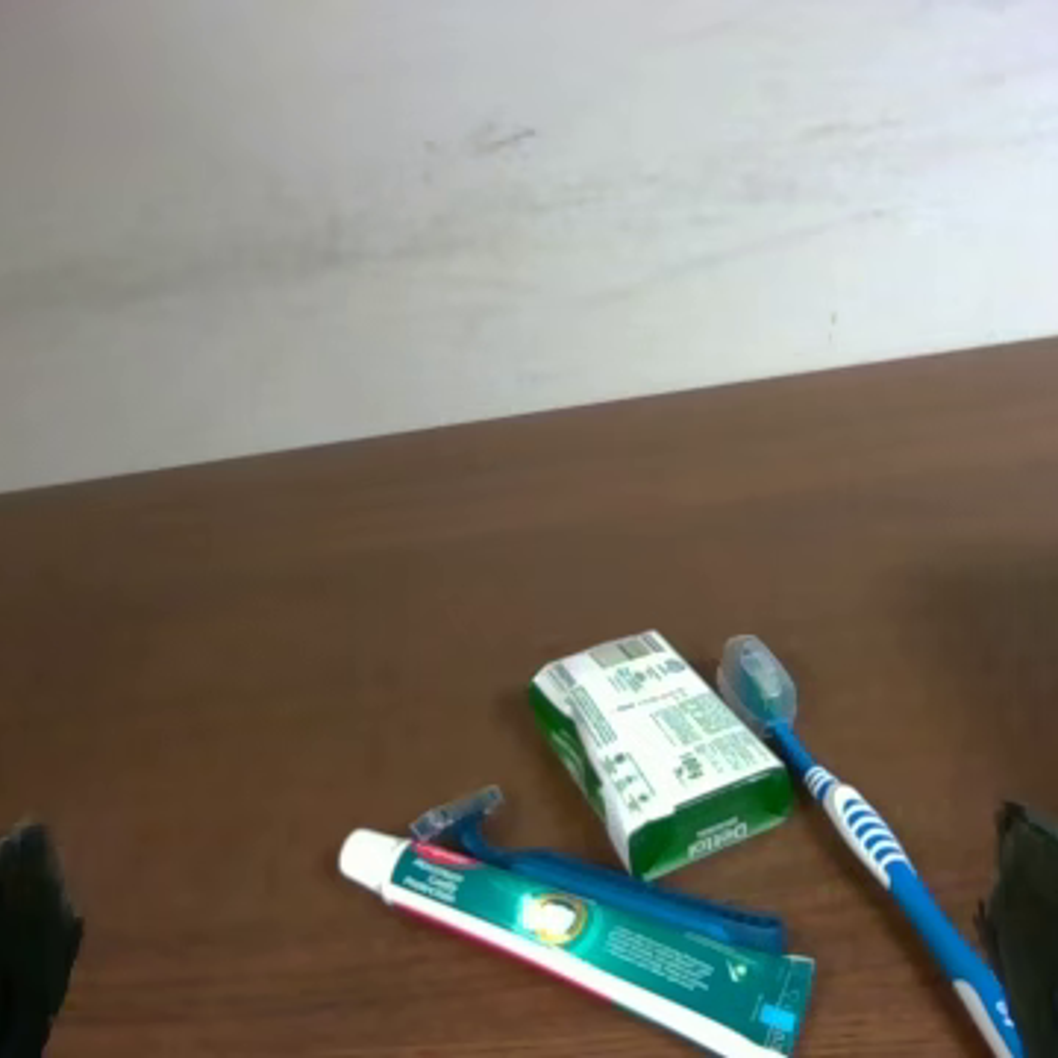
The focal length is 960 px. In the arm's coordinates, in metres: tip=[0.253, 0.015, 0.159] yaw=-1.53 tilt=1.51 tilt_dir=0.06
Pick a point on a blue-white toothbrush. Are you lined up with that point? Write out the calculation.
Blue-white toothbrush: at (753, 680)
Spot straight below the gripper: below the image
Gap right in the image ≈ 0.052 m
Gap up in the image ≈ 0.204 m
Image right, in the arm's axes = (cos(yaw), sin(yaw)) = (cos(-1.53), sin(-1.53)) = (0.041, -0.999)
Image up, in the arm's axes = (-sin(yaw), cos(yaw)) = (0.999, 0.041)
Move = gap right × image right + gap up × image up = 0.052 × (0.041, -0.999) + 0.204 × (0.999, 0.041) = (0.206, -0.044) m
New position = tip + move = (0.253, 0.015) + (0.206, -0.044) = (0.459, -0.029) m
Length of the move = √(0.206² + (-0.044)²) = 0.211 m
Lined up (within 0.02 m)? 0.211 ≥ 0.02, so no
